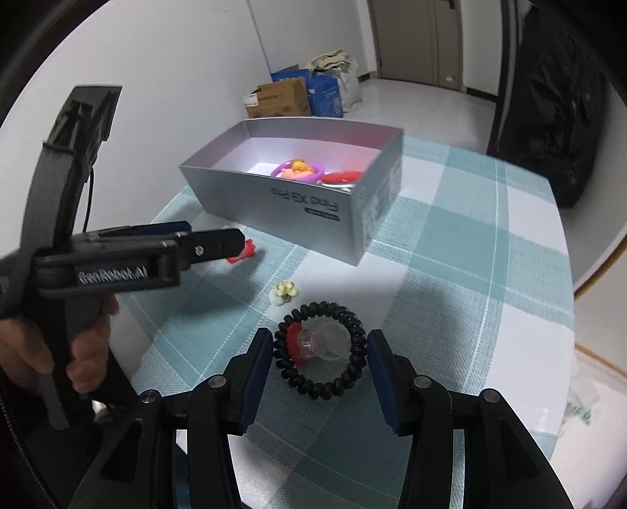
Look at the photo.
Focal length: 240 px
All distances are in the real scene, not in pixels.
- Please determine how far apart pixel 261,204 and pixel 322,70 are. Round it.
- Roughly 54 inches in a straight line.
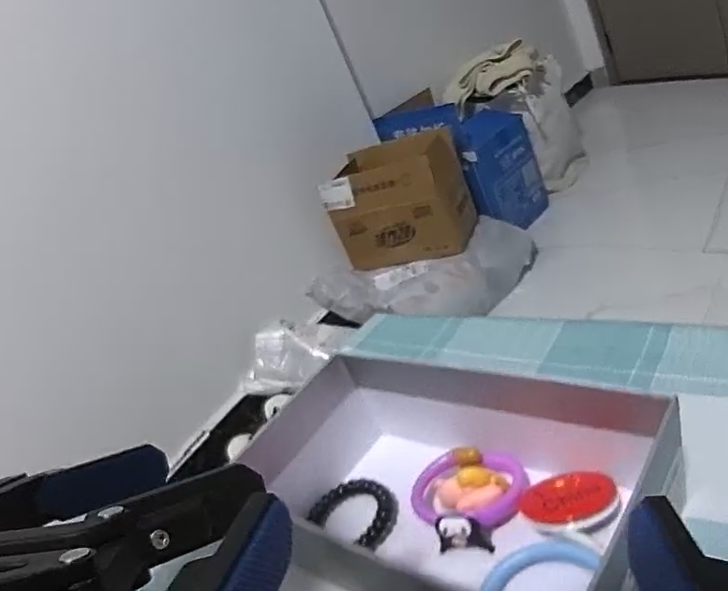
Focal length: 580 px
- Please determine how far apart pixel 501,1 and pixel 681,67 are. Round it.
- Roughly 34 inches in a straight line.
